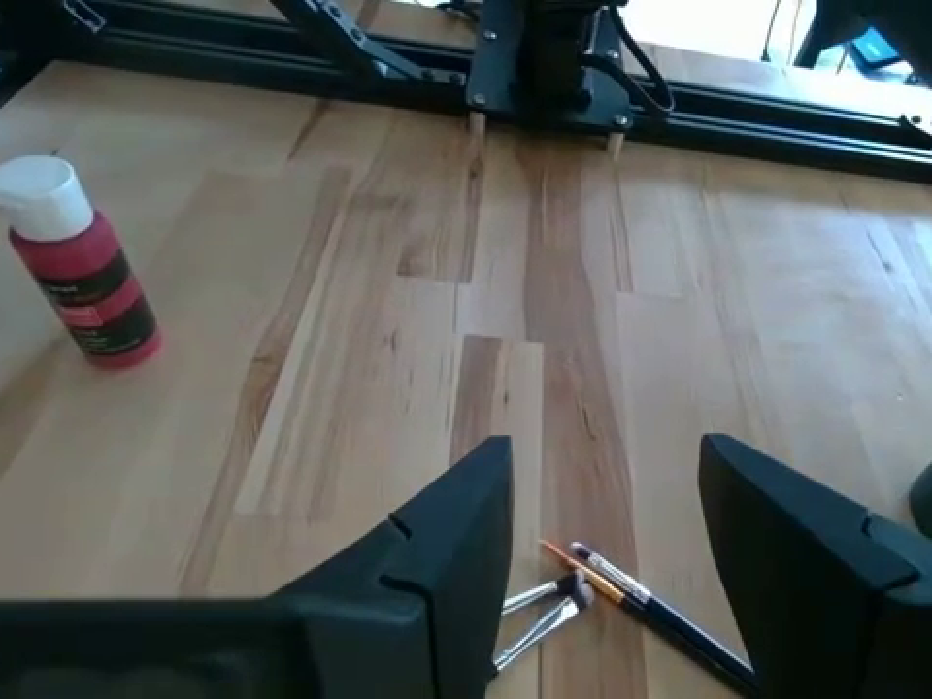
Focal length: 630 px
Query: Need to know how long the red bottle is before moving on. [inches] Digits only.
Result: 3.9
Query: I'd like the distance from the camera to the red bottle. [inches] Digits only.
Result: 9.9
